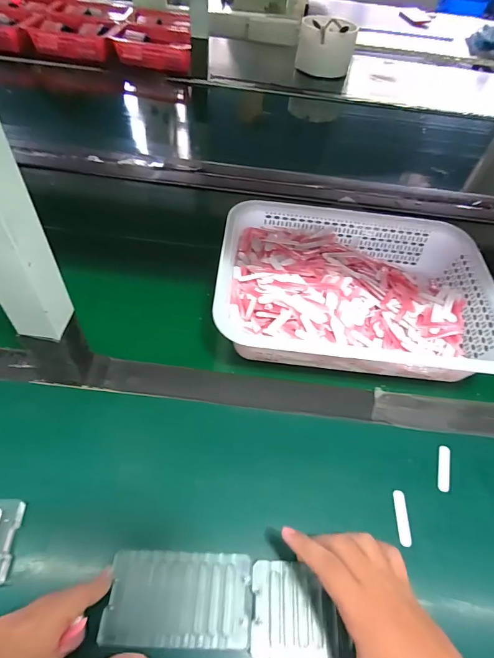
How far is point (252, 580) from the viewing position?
339mm

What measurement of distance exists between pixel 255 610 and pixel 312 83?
4.265ft

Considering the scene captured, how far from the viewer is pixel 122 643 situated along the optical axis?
30.7cm

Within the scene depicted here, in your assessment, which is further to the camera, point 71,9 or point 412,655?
point 71,9

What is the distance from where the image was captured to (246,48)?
1.81m

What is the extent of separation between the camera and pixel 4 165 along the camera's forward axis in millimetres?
262

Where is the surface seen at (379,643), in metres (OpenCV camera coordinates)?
(0.093, 0.221, 0.267)

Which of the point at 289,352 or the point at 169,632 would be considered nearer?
the point at 169,632

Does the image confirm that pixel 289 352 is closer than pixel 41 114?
Yes

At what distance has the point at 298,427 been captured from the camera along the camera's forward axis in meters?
0.46

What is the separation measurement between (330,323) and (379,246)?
21.9 centimetres

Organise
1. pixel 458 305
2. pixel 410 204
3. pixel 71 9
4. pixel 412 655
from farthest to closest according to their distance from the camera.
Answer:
pixel 71 9 > pixel 410 204 > pixel 458 305 > pixel 412 655

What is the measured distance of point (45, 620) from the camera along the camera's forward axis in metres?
0.27

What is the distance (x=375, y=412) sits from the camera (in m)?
0.46

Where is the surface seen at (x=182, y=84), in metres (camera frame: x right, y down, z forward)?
(-0.185, -0.704, 1.096)

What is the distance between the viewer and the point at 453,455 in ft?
1.42

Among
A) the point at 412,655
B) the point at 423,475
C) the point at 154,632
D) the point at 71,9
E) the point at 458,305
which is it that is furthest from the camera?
the point at 71,9

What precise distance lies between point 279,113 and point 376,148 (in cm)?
36.8

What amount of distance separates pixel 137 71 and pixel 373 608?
131.8 centimetres

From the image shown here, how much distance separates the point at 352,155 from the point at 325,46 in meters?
0.35

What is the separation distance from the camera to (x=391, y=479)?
41.2 cm

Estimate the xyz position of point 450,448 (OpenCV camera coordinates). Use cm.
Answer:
(23.2, 13.6, 43.6)

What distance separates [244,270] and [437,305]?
0.28 meters
